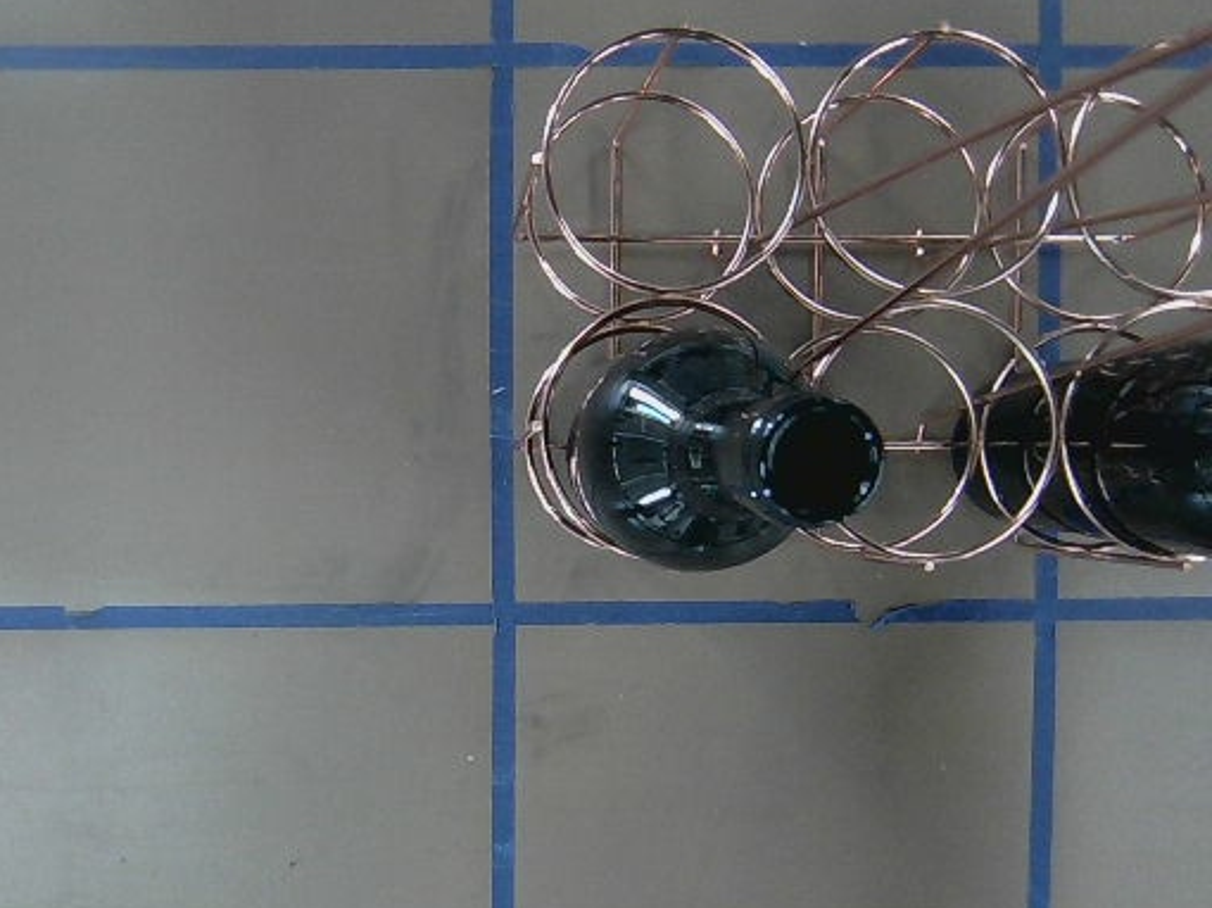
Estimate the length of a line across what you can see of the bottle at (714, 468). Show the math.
Actual size ≈ 6.7 cm
Edge pixels: (654, 560), (784, 361)
Size in pixels = √((784 − 654)² + (560 − 361)²) = 238 px
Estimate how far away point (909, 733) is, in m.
0.483
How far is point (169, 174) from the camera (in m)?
0.468
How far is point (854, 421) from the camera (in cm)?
22.3
